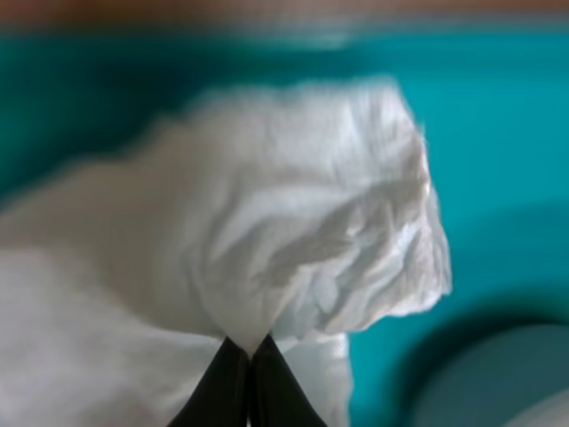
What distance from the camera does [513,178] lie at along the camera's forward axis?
160mm

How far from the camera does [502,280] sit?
0.17 m

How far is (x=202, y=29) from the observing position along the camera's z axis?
0.12m

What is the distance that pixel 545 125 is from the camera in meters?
0.15

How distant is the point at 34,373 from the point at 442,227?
0.16 m

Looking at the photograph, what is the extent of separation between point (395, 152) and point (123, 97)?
0.10 m

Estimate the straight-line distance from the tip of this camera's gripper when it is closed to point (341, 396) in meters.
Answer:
0.10

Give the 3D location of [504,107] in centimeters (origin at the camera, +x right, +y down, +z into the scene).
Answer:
(8.1, -3.9, 14.9)

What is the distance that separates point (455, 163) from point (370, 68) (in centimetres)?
5.0

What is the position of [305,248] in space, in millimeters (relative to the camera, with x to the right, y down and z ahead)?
(7, 12, 136)

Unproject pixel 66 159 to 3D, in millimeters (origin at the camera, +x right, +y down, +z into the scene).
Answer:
(-75, -19, 126)

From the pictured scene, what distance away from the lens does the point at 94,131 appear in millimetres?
125

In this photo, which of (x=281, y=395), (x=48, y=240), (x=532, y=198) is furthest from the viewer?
(x=532, y=198)

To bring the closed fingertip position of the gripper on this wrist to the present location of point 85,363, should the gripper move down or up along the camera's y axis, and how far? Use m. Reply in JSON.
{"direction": "down", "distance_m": 0.020}

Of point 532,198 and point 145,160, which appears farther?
point 532,198

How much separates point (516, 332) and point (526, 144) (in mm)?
84

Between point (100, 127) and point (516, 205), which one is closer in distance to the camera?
point (100, 127)

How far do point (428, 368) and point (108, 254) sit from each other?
0.479ft

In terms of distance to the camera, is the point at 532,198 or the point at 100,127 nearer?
the point at 100,127

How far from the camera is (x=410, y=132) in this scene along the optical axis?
5.65 inches

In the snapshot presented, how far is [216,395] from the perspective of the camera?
62 mm

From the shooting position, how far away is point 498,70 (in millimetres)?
143

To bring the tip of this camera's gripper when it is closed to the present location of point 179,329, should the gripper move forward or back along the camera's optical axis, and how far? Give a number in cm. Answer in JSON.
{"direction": "forward", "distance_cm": 3.6}

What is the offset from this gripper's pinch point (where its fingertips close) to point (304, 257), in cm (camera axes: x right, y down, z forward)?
(1.6, -1.9, 4.0)

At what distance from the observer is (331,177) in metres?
0.14

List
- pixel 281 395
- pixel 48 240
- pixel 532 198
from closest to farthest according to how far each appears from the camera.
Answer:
pixel 281 395 → pixel 48 240 → pixel 532 198
